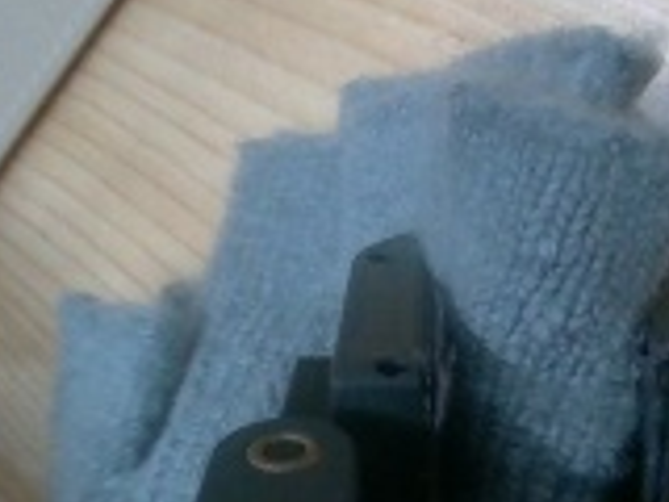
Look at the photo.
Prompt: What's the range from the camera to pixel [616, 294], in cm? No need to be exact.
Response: About 8 cm.

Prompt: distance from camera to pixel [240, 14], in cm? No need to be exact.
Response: 18 cm.

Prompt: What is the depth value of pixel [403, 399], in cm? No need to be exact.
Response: 8 cm.

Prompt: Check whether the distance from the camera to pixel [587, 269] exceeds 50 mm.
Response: yep

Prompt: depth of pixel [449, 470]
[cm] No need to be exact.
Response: 9 cm, roughly.

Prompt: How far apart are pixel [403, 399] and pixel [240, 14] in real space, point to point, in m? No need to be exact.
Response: Close to 0.12 m.

